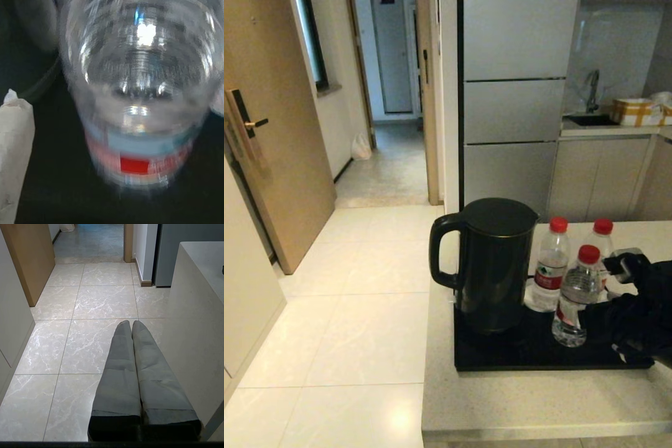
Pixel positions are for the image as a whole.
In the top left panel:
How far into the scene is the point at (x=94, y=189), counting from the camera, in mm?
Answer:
Maybe 228 millimetres.
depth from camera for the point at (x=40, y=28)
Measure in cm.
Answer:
That's 23.9 centimetres.
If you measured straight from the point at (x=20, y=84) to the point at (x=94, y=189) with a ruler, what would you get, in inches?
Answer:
I'd say 3.9 inches.
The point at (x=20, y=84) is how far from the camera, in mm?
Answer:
Depth: 246 millimetres.
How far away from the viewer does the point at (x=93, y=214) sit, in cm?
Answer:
22.2 centimetres.
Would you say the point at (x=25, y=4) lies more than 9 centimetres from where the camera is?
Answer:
Yes.
